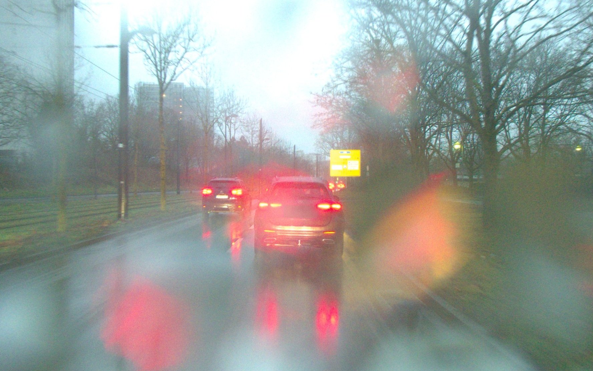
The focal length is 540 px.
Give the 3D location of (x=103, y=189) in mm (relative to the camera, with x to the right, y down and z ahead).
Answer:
(-23490, 453, 65359)

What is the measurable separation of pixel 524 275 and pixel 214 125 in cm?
2737

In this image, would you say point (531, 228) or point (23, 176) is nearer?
point (531, 228)

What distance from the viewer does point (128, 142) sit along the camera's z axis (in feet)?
58.5

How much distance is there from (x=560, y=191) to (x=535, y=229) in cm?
3440

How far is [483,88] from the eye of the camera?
16.3m

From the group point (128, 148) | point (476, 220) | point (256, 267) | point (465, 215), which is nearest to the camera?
point (256, 267)

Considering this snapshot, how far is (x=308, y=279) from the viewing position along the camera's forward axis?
10.0 m

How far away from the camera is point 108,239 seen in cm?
1336

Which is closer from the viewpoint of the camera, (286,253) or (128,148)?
(286,253)

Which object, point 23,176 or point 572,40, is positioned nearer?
point 572,40

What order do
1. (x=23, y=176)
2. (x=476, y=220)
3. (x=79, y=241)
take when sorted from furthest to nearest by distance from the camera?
1. (x=23, y=176)
2. (x=476, y=220)
3. (x=79, y=241)

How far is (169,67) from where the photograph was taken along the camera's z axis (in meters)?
24.4

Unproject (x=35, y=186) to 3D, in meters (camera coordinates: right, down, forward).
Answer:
(-25.30, 0.09, 52.00)

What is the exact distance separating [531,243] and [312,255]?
5.47 m

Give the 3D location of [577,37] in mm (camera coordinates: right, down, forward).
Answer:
(5205, -2610, 9957)

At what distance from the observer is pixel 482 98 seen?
16.4m

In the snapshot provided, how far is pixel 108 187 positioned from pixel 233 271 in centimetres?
6219

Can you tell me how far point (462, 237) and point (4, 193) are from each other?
139ft

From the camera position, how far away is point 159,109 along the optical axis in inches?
918

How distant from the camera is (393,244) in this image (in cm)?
1173

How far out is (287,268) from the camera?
10075 millimetres

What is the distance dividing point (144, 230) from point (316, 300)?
816 cm
